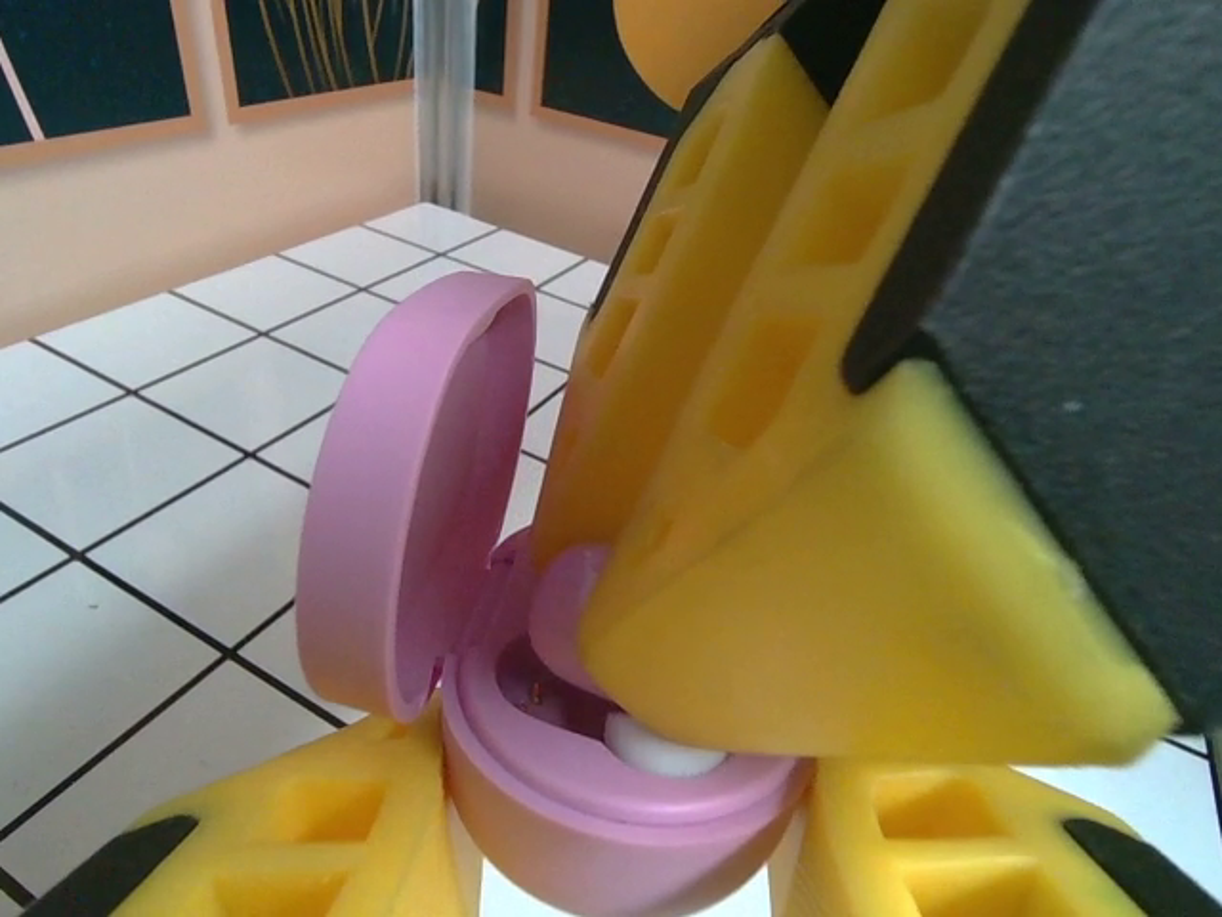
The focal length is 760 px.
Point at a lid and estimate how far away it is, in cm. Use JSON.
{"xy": [417, 459], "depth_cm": 5.6}
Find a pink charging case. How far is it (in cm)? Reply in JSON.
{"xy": [673, 839], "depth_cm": 6.3}
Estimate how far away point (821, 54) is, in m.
0.078
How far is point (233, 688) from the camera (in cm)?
30.9
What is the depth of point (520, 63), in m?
0.720
